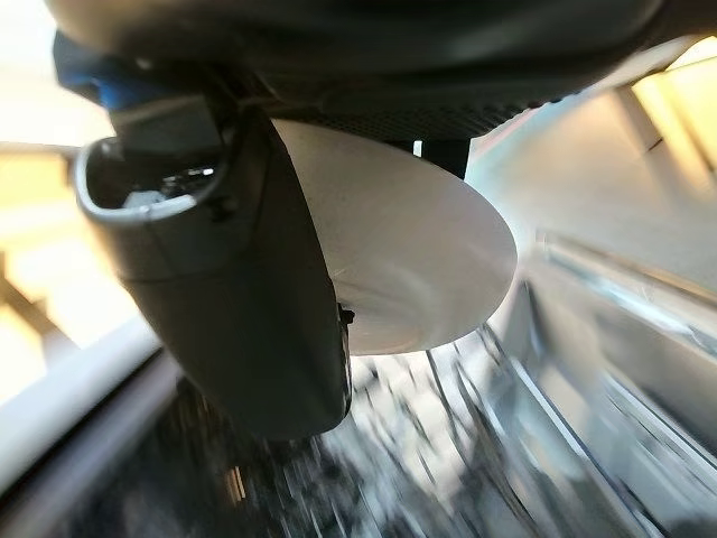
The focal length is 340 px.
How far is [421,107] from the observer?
0.06 metres

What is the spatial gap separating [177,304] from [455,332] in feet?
0.38

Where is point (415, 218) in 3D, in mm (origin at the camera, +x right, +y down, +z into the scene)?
(17, -18, 100)

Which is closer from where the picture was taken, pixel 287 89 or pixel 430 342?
pixel 287 89

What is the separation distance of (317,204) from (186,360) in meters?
0.05

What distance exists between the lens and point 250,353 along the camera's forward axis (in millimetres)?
68

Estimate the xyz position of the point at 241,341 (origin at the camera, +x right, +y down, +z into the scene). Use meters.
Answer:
(-0.023, 0.012, 0.067)

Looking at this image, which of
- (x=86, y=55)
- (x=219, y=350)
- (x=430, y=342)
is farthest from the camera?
(x=430, y=342)

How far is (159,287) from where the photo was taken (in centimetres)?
6.1

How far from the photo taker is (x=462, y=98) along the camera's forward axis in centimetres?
6.3

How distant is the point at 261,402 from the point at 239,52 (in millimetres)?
68

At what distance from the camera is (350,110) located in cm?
6.1

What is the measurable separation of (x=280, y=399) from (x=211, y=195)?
4.7 centimetres

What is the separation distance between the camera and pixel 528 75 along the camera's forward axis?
5.8cm

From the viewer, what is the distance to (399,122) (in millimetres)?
73

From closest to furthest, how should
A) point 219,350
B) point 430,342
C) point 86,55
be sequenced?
1. point 86,55
2. point 219,350
3. point 430,342

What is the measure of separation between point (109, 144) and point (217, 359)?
43 millimetres

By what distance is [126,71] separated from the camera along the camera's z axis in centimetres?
4.7

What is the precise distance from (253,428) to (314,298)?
0.04m

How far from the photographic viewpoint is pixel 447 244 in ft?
0.36

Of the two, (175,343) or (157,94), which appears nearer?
(157,94)

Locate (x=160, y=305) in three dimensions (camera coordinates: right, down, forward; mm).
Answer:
(-37, 5, 64)
